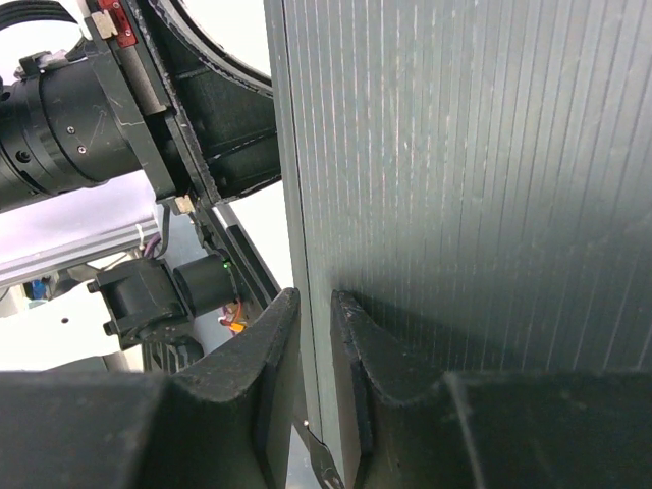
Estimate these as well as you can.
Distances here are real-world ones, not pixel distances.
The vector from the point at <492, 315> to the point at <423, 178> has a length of one inch.
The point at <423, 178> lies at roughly three inches from the camera.
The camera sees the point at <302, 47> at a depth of four inches.
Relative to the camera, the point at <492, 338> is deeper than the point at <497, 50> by one inch.
